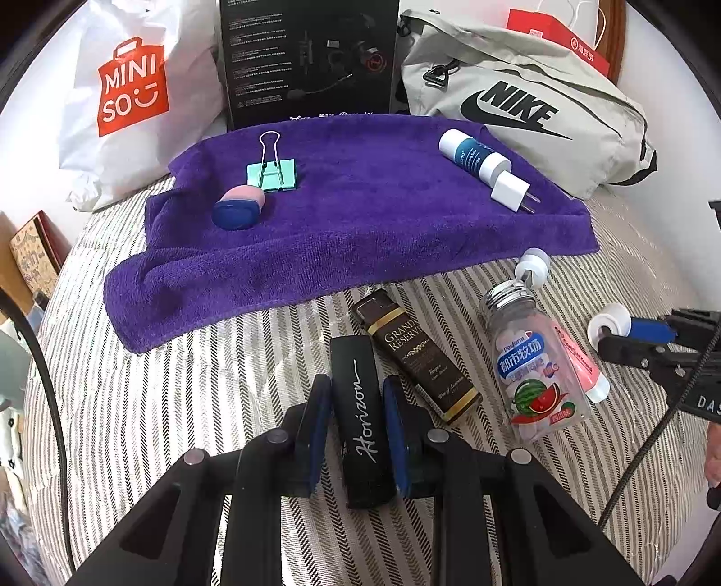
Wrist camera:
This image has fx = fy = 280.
Input: From the camera's point of view, how much farther is the surface at [348, 242] than the surface at [463, 518]?
A. 1.2 inches B. 0.7 inches C. 2.0 inches D. 3.4 inches
Output: D
Input: Estimate how far the surface at [463, 518] lies from the surface at [170, 300] in the physical scene.
A. 6.0 inches B. 4.1 inches C. 8.8 inches D. 12.9 inches
Output: A
Input: Distance of the surface at [170, 300] from the lens?
A. 4.8 inches B. 37.3 inches C. 9.6 inches D. 18.9 inches
Output: A
